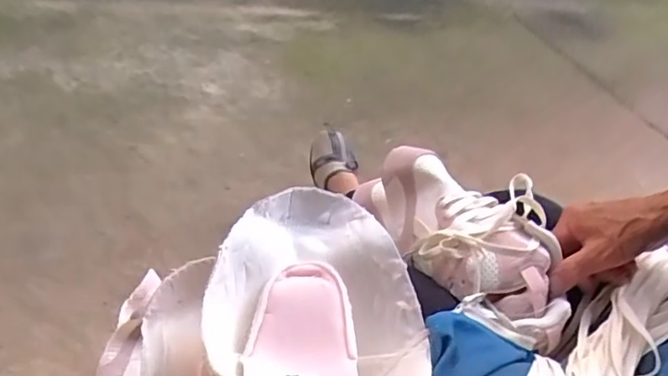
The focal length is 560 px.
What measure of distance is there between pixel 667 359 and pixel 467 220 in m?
0.19

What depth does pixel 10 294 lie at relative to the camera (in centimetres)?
87.9

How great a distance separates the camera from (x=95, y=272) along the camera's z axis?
3.034ft

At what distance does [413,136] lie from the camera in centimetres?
134.1

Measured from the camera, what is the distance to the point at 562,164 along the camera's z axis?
4.540ft

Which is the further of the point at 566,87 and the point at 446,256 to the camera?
the point at 566,87

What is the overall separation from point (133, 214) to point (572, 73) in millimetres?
1355

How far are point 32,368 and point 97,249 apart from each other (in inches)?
9.18

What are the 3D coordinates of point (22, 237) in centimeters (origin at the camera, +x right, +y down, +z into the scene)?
(-54.0, 8.6, 96.2)

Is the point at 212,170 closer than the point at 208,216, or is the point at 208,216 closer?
the point at 208,216

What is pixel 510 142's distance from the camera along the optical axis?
4.529 ft

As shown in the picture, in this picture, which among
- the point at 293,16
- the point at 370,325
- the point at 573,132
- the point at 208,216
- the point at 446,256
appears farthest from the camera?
the point at 293,16

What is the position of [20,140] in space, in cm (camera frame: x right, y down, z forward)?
(-67.3, -10.2, 119.4)

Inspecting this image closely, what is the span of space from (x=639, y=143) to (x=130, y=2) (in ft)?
5.78

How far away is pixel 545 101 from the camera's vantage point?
157.0 cm

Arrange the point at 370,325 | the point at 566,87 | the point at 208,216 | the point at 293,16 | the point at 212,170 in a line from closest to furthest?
the point at 370,325 < the point at 208,216 < the point at 212,170 < the point at 566,87 < the point at 293,16

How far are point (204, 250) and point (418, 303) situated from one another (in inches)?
25.23

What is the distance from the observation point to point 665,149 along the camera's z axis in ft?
4.80

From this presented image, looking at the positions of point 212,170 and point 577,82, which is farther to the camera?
point 577,82

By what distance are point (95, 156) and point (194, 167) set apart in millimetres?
215

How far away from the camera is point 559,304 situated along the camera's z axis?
48.9 centimetres

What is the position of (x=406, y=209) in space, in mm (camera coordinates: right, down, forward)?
(74, 22, 567)

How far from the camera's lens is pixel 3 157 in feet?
3.81
